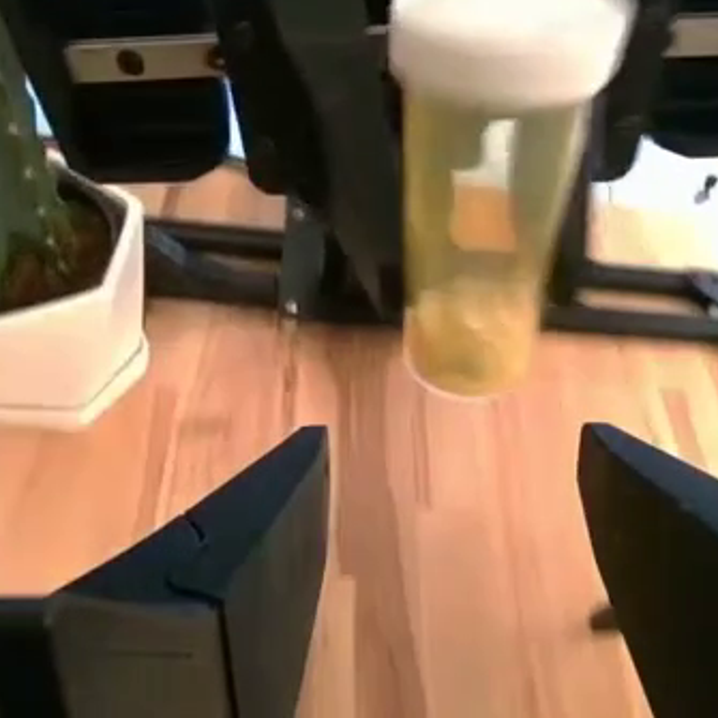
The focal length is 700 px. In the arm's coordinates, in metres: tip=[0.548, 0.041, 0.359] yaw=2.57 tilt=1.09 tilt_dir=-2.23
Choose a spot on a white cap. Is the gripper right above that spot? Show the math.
White cap: at (511, 20)
Spot straight below the gripper: below the image
Error right in the image ≈ -0.010 m
Error up in the image ≈ 0.012 m
Image right, in the arm's axes = (cos(yaw), sin(yaw)) = (cos(2.57), sin(2.57)) = (-0.841, 0.541)
Image up, in the arm's axes = (-sin(yaw), cos(yaw)) = (-0.541, -0.841)
Move = error right × image right + error up × image up = -0.010 × (-0.841, 0.541) + 0.012 × (-0.541, -0.841) = (0.002, -0.016) m
Goal = tip + move = (0.548, 0.041) + (0.002, -0.016) = (0.550, 0.025) m
Distance to move = √(0.002² + (-0.016)²) = 0.016 m
Lined up (within 0.02 m)? 0.016 < 0.02, so yes
